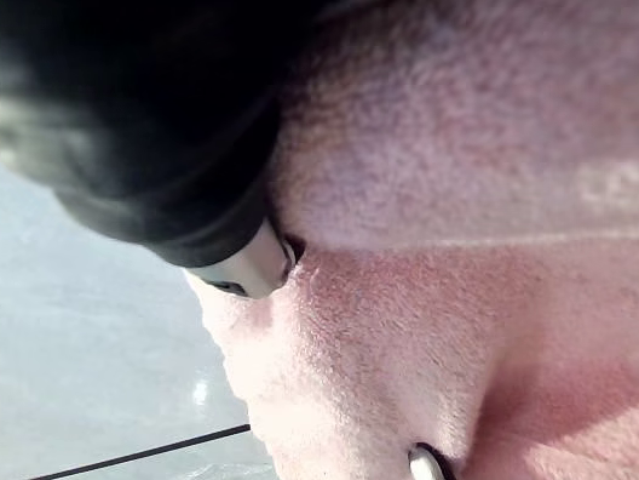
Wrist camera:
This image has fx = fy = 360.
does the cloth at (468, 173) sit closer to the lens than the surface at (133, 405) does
Yes.
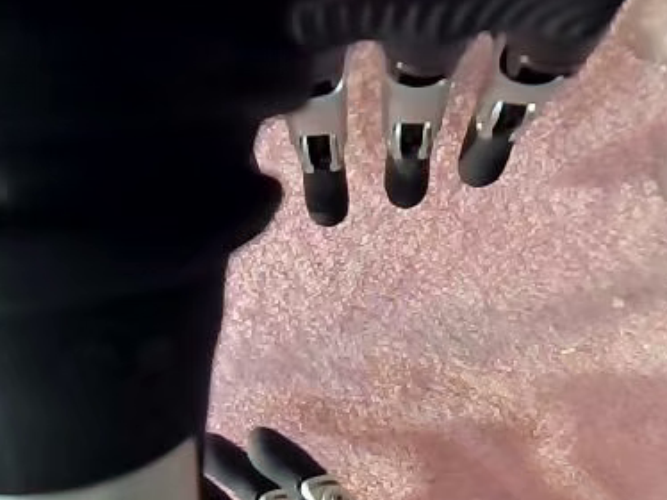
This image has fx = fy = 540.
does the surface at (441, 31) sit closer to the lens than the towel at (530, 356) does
Yes.
